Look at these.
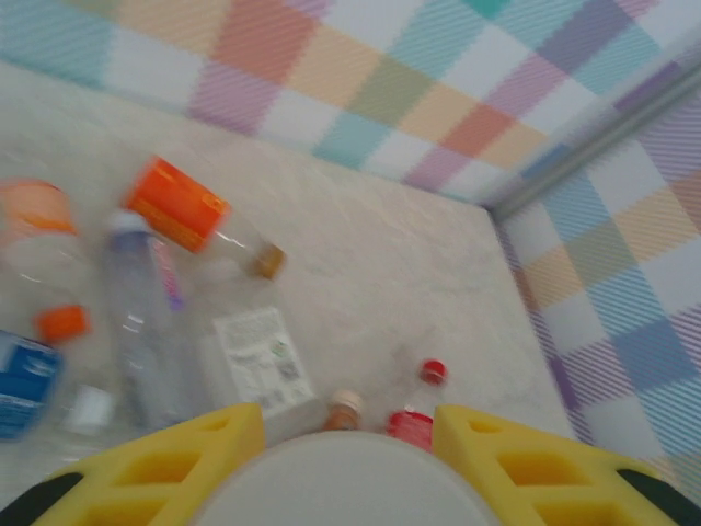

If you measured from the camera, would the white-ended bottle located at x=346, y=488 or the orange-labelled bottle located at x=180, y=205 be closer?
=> the white-ended bottle
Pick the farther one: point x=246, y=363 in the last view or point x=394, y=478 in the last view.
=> point x=246, y=363 in the last view
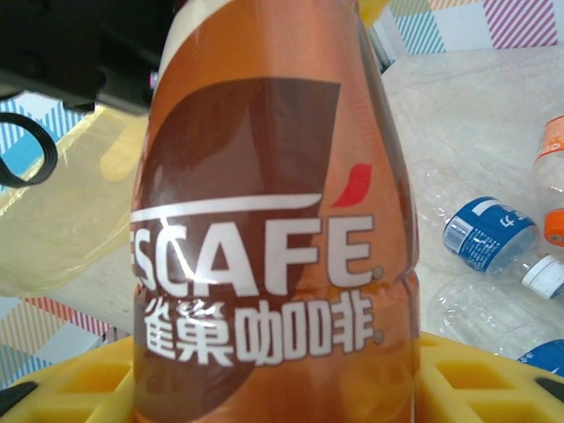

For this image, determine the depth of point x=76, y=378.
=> approx. 6.4 centimeters
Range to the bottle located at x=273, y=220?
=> approx. 5.2 centimeters
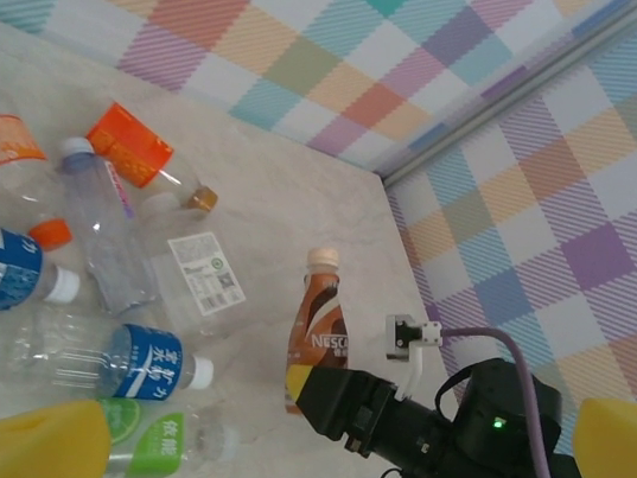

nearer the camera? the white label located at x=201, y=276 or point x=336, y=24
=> the white label located at x=201, y=276
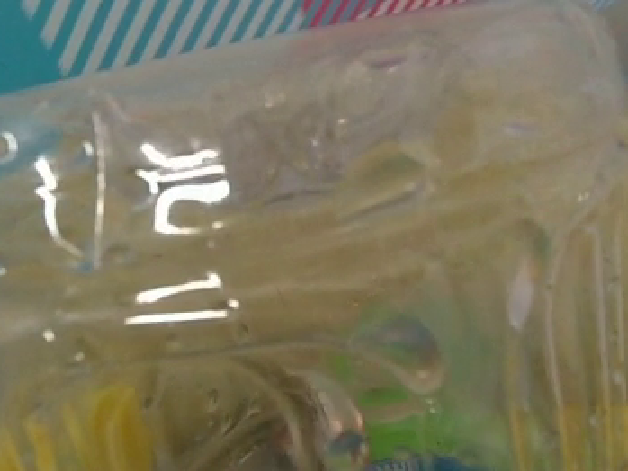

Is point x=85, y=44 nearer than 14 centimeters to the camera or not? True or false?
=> false
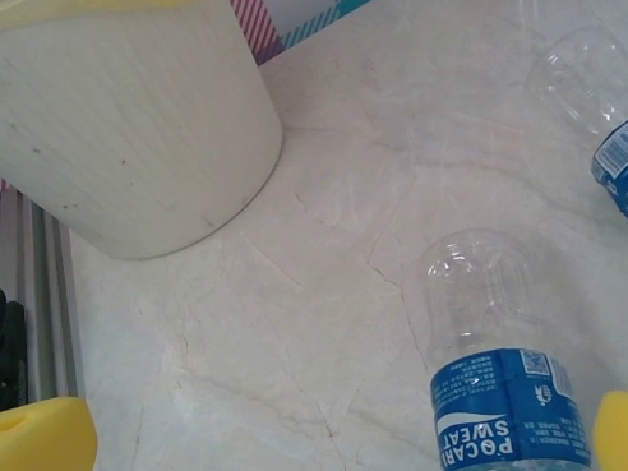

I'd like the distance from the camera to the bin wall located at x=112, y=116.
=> approx. 33.1 centimeters
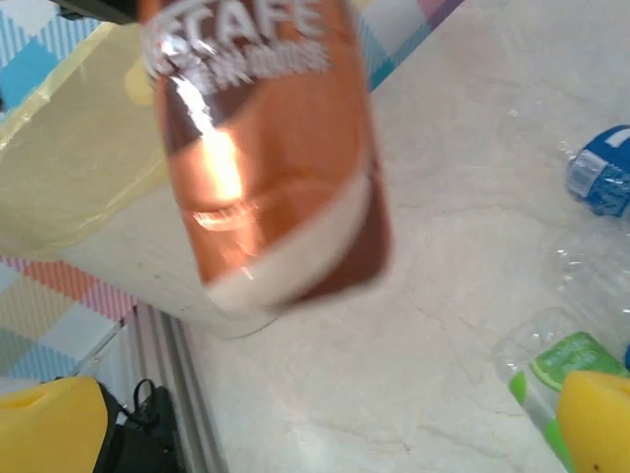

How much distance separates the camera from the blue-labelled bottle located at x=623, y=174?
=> approx. 28.5 centimeters
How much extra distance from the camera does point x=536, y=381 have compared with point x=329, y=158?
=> approx. 14.1 centimeters
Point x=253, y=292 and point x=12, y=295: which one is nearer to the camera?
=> point x=253, y=292
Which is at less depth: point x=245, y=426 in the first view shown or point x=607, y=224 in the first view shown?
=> point x=245, y=426 in the first view shown
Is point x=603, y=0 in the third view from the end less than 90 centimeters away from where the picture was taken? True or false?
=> true
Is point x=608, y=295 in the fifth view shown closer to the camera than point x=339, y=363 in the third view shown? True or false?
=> true
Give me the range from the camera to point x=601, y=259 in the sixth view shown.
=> approx. 31.9 centimeters
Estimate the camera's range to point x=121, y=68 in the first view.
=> approx. 43.6 centimeters
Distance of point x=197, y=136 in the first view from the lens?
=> approx. 49.4 centimeters
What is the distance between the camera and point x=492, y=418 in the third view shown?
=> approx. 32.1 centimeters
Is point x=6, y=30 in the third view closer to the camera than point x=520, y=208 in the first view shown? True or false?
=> true
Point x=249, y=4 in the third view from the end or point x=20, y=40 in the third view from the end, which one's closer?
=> point x=20, y=40 in the third view from the end
